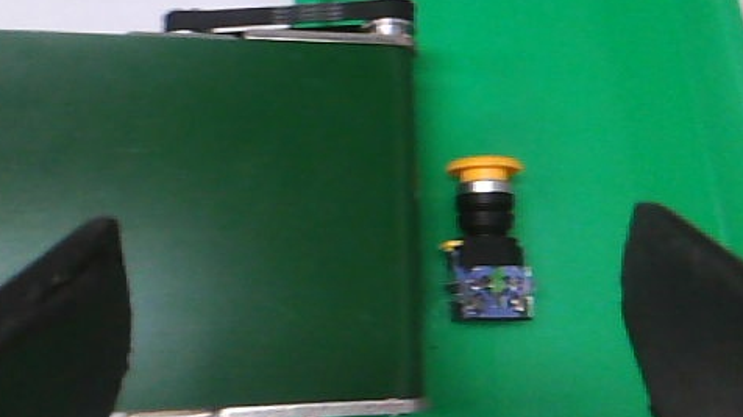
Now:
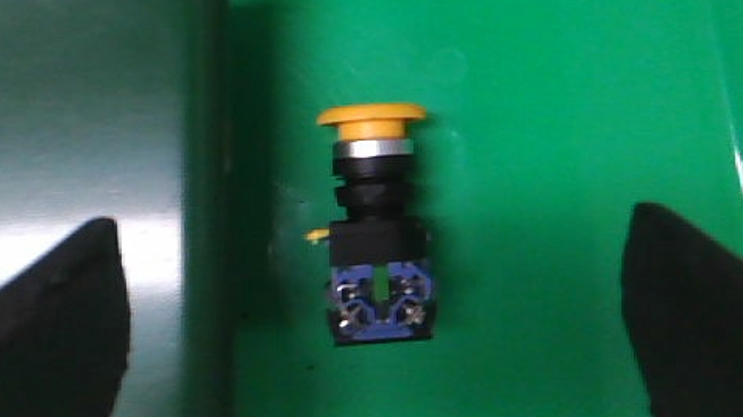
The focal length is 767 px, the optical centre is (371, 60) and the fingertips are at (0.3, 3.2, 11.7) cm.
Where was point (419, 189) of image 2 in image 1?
[515, 219]
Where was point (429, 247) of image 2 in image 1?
[525, 259]
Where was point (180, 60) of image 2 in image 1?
[388, 110]
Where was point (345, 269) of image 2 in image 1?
[470, 269]
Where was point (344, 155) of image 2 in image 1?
[467, 191]
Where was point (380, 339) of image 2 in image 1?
[497, 318]
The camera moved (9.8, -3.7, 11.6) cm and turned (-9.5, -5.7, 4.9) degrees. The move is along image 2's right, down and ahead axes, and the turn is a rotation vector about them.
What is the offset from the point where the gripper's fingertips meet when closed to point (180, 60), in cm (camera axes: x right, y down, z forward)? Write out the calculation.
Same point in image 1: (388, 110)
Lens distortion: small
Without the rotation = (388, 110) rotated by (9.5, 5.7, -4.9) degrees = (464, -23)
Shift in x = 464 - 180 = 284 px
Pixels from centre = 464 - 371 = 93 px
Depth = (focal length * move right - pixels from centre * move ahead) / shift = (767 * 9.8 - 93 * 11.6) / 284 = (7516.6 - 1078.8) / 284 = 6437.8 / 284 = 22.7 cm
Right of the camera = (x - centre x) * depth / focal length = (180 - 371) * 22.7 / 767 = -5.7 cm
Down from the camera = (y - centre y) * depth / focal length = (60 - 60) * 22.7 / 767 = 0.0 cm
Offset = (right, down, depth) - fingertips = (-5.7, 0.0, 22.7) - (0.3, 3.2, 11.7) = (-6.0, -3.2, 11.0) cm
If I closed now, would that point be between the fingertips? no
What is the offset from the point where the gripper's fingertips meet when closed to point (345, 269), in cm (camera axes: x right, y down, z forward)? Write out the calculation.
Same point in image 1: (470, 269)
Lens distortion: small
Without the rotation = (470, 269) rotated by (9.5, 5.7, -4.9) degrees = (557, 128)
Shift in x = 557 - 345 = 212 px
Pixels from centre = 557 - 371 = 186 px
Depth = (focal length * move right - pixels from centre * move ahead) / shift = (767 * 9.8 - 186 * 11.6) / 212 = (7516.6 - 2157.6) / 212 = 5359 / 212 = 25.3 cm
Right of the camera = (x - centre x) * depth / focal length = (345 - 371) * 25.3 / 767 = -0.9 cm
Down from the camera = (y - centre y) * depth / focal length = (269 - 60) * 25.3 / 767 = 6.9 cm
Offset = (right, down, depth) - fingertips = (-0.9, 6.9, 25.3) - (0.3, 3.2, 11.7) = (-1.2, 3.7, 13.6) cm
If I closed now, would that point be between the fingertips? no
